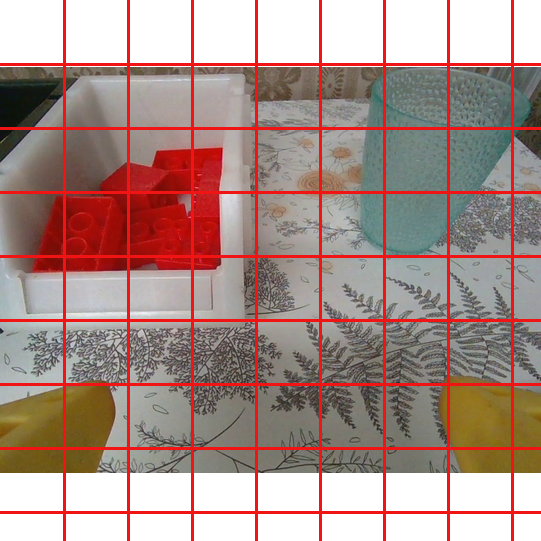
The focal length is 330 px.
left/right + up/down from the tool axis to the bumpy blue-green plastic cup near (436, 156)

To center the bumpy blue-green plastic cup near (436, 156) on the tool axis, the gripper moves 8.0 cm to the right and 5.4 cm up.

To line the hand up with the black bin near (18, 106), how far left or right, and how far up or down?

Relative to where the gripper currently aims, the black bin near (18, 106) lies 18.9 cm to the left and 7.9 cm up.

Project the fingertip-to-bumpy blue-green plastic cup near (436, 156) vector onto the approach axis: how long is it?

Looking down the gripper's axis, the fingertips are behind the bumpy blue-green plastic cup near (436, 156) by 9.9 cm.

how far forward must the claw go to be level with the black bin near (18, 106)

The approach-axis offset between the TCP and the black bin near (18, 106) is 20.3 cm.

